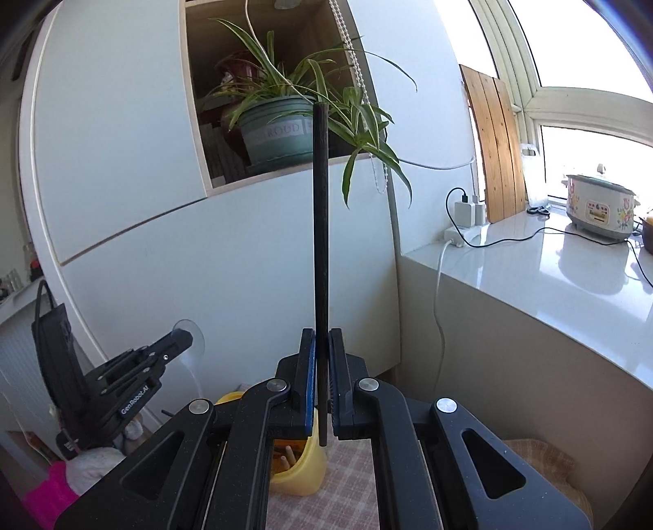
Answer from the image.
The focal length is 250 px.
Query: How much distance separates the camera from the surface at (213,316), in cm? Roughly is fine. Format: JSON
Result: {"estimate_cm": 39}
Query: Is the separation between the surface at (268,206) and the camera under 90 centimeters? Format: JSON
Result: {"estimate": true}
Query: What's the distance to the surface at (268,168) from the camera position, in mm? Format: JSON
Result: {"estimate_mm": 370}
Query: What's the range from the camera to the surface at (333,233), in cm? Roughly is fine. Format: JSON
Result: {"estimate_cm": 43}
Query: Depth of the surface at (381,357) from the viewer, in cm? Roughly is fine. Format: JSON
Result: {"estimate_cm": 59}
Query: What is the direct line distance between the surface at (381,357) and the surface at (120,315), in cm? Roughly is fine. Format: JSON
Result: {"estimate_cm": 58}
